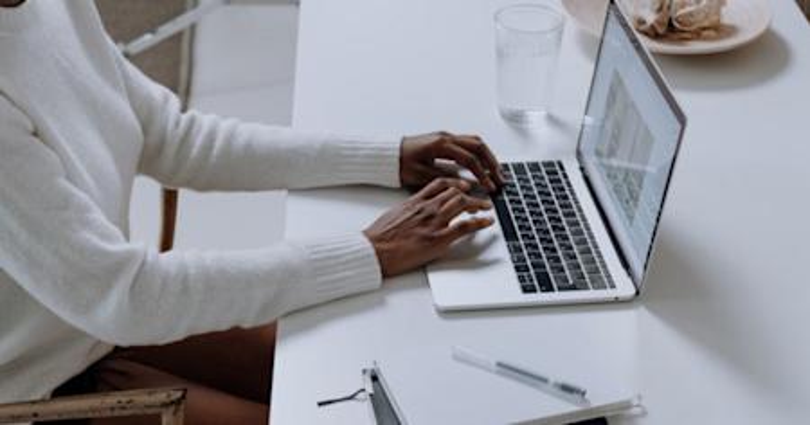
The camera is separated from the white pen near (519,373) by 5.2 feet.
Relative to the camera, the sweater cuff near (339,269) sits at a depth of 5.6 feet.
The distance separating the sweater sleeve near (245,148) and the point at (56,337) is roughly 1.0 feet.
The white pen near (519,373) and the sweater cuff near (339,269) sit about 0.7 feet from each other.
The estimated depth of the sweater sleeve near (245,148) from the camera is 6.3 feet.
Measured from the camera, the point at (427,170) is 6.1 feet away.
